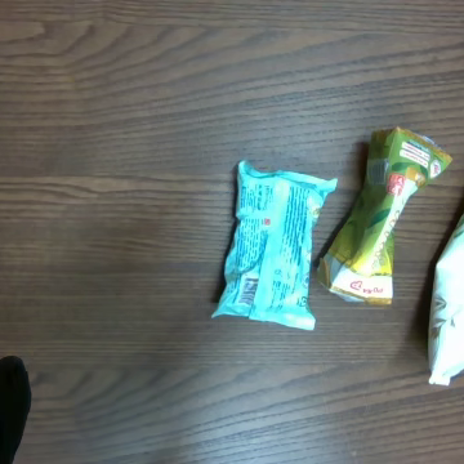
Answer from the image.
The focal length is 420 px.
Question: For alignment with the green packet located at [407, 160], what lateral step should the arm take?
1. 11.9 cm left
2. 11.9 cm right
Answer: 2

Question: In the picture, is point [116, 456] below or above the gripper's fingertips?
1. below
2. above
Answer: 1

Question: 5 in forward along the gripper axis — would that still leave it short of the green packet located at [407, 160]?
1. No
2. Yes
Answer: 2

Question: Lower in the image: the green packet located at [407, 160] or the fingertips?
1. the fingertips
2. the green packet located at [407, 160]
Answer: 1

